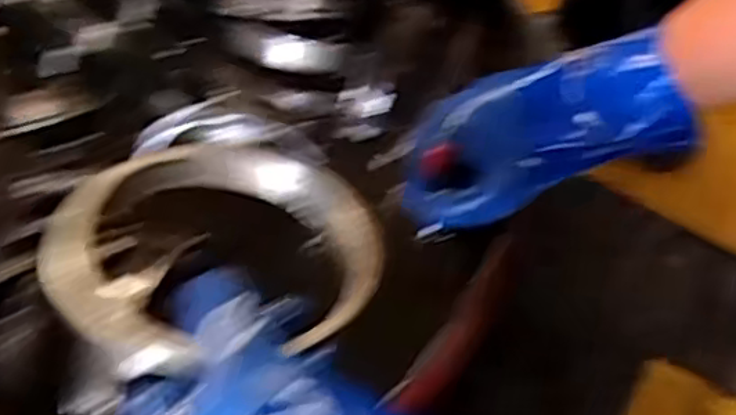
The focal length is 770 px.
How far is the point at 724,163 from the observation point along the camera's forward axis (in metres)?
0.859

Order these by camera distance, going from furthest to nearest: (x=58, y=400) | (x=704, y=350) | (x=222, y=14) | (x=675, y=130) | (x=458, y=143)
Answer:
(x=704, y=350), (x=222, y=14), (x=58, y=400), (x=458, y=143), (x=675, y=130)

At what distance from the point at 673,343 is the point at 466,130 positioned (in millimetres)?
553

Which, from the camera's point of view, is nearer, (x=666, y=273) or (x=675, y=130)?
(x=675, y=130)

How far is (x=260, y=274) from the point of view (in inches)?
26.26

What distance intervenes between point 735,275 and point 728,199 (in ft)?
0.308

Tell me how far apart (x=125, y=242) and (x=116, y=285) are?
0.118 feet

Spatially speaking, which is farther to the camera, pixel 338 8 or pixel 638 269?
pixel 638 269

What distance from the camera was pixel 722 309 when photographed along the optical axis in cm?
89.8

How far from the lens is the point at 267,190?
55.0 centimetres

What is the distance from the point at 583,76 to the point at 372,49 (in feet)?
0.813

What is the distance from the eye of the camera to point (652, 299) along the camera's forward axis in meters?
0.939

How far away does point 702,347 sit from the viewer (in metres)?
0.904

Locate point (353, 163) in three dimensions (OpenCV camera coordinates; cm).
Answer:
(-1.1, -3.9, 67.5)

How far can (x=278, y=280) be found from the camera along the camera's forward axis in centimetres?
66.7

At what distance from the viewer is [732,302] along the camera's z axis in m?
0.893

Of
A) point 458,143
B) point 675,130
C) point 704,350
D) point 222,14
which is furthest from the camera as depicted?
point 704,350

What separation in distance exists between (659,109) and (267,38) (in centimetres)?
35.7

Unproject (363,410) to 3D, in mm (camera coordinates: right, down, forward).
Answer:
(0, 99, 400)

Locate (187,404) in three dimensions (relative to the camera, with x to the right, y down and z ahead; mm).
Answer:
(-87, 97, 414)

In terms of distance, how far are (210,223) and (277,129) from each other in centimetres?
9.5

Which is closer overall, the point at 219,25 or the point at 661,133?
the point at 661,133

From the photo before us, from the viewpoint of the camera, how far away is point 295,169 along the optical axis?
54.6cm
